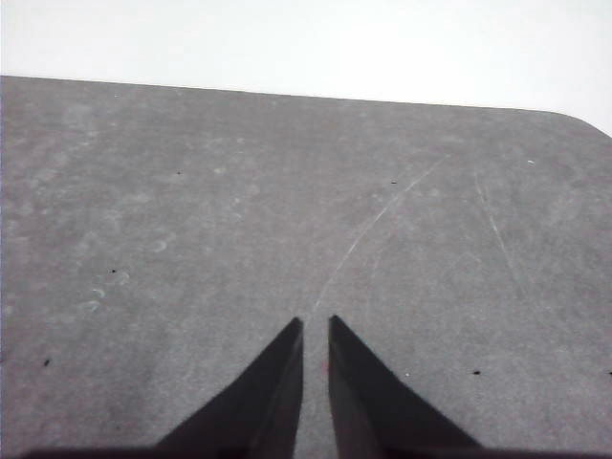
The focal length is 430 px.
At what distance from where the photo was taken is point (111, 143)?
1.586 feet

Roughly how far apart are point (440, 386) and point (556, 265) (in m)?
0.183

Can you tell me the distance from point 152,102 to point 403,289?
465mm

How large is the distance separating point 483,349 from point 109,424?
0.728ft

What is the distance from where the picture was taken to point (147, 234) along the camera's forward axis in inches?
13.77

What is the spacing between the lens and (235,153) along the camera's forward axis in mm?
494

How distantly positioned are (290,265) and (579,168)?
0.428 m

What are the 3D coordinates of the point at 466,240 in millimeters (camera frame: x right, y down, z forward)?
(136, 11, 385)

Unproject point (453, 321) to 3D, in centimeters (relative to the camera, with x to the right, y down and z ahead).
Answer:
(9.7, 6.5, 29.9)

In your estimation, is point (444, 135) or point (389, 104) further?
point (389, 104)

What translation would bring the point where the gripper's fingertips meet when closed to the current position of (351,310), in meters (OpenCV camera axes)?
(0.025, 0.027, 0.176)

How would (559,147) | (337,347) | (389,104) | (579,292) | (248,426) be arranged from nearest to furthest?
(248,426)
(337,347)
(579,292)
(559,147)
(389,104)

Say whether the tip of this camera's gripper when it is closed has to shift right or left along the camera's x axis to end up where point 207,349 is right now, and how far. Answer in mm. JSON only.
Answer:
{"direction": "left", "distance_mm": 65}

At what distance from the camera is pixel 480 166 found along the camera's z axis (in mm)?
524

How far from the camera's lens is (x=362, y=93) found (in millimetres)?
694

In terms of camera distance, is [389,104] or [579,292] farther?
[389,104]

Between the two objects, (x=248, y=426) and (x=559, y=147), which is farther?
(x=559, y=147)

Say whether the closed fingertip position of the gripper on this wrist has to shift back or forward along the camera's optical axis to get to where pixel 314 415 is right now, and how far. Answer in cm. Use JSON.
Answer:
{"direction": "forward", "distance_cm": 10.7}

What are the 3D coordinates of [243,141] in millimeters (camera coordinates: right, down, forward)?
(-86, -106, 526)

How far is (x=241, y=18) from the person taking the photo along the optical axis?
62.0 centimetres

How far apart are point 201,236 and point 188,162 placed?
14.2cm

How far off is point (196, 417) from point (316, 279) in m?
0.249

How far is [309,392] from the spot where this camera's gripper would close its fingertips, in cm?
13.4

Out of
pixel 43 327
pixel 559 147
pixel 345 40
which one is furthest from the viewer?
pixel 345 40

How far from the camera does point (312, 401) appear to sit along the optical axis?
0.779ft

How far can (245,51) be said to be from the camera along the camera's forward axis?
2.120ft

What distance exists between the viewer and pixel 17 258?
1.020 feet
